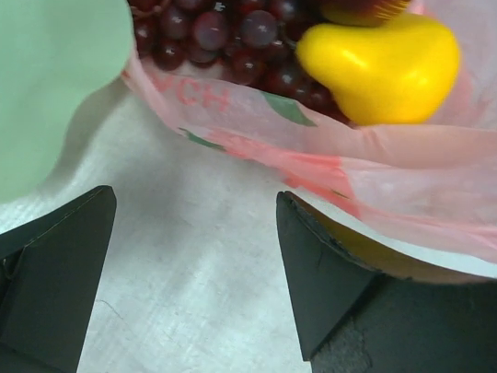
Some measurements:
Q: Can you tell me if the green bowl seen at column 22, row 25 is right or left of the yellow fruit seen at column 388, row 74 in this shot?
A: Left
Q: In camera terms, the target is the thin translucent pink plastic bag seen at column 423, row 184: what left/right, up/down and forward/back move should the yellow fruit seen at column 388, row 74 make to get there? I need it in inches. No need to be exact.
A: Right by 0in, then down by 2in, then back by 0in
Q: Does the yellow fruit seen at column 388, row 74 come in narrower than 3in? (Y/N)
A: Y
